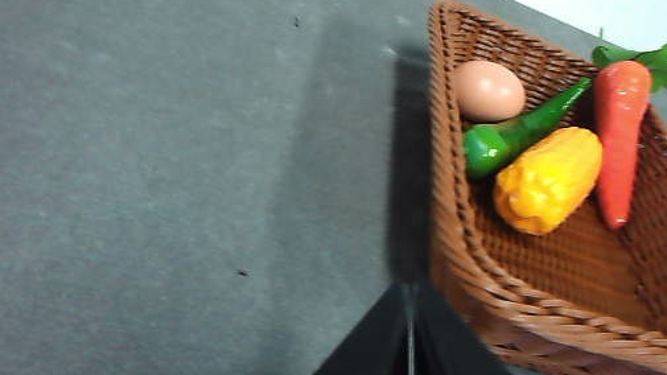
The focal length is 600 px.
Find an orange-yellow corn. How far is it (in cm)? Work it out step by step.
Pixel: (550, 178)
Edge pixels: (527, 150), (576, 209)
Size in pixels = sqrt((576 - 527)**2 + (209 - 150)**2) = 77 px
Physical size ~ 4.4 cm
Depth = focal length * physical size / size in pixels = 600 * 4.4 / 77 = 34.3 cm
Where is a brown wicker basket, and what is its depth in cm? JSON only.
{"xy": [573, 272], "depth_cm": 35.4}
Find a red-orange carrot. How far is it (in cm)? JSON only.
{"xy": [622, 136], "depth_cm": 43.1}
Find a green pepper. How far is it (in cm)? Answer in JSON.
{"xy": [514, 134], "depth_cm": 38.6}
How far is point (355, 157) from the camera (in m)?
0.365
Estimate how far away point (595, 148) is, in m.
0.398
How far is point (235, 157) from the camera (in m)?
0.319
